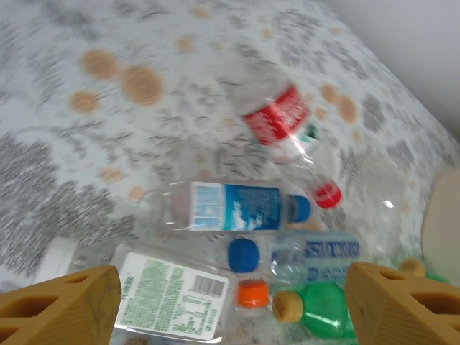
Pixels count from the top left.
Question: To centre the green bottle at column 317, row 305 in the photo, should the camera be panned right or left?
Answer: right

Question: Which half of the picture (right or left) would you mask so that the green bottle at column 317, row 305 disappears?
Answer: right

